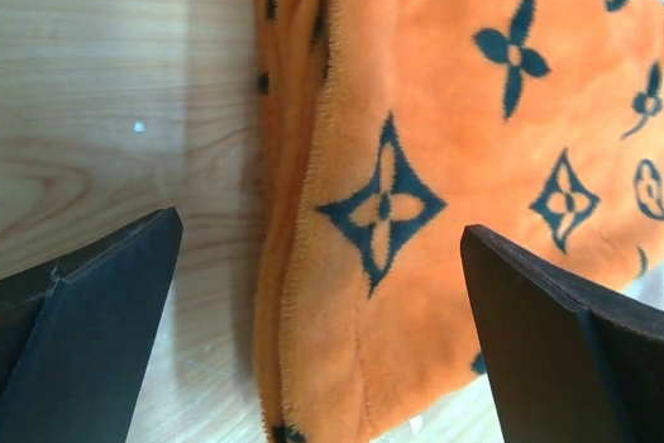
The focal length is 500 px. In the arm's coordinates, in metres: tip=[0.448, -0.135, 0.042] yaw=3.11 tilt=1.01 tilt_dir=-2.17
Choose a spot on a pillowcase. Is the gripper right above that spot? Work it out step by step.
Pillowcase: pixel (448, 146)
Spot straight below the gripper: (313, 224)
Gap right in the picture: about 0.068 m
Gap up in the picture: about 0.023 m
Picture right, in the arm's axes = (cos(yaw), sin(yaw)) = (cos(3.11), sin(3.11)) = (-1.000, 0.032)
Picture up, in the arm's axes = (-sin(yaw), cos(yaw)) = (-0.032, -1.000)
Move = gap right * picture right + gap up * picture up = 0.068 * (-1.000, 0.032) + 0.023 * (-0.032, -1.000) = (-0.069, -0.021) m
Goal = tip + move = (0.448, -0.135) + (-0.069, -0.021) = (0.379, -0.156) m
Length of the move = sqrt((-0.069)^2 + (-0.021)^2) = 0.072 m
Lined up (within 0.02 m)? 0.072 >= 0.02, so no
